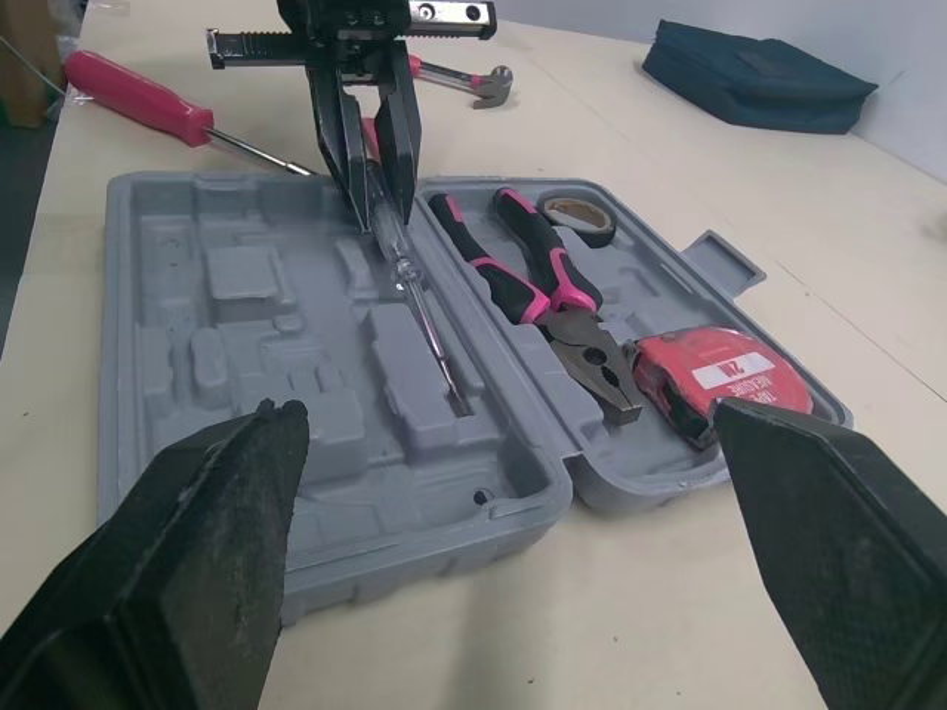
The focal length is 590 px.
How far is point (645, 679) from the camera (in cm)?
14.8
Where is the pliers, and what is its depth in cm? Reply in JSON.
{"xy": [560, 302], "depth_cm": 23.9}
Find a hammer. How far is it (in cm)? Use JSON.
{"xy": [494, 85], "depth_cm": 47.0}
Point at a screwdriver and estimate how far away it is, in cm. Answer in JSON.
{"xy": [113, 85], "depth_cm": 30.7}
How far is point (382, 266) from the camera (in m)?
0.24
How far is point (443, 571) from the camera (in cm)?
15.3
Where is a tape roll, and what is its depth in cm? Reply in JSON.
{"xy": [573, 213], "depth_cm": 31.6}
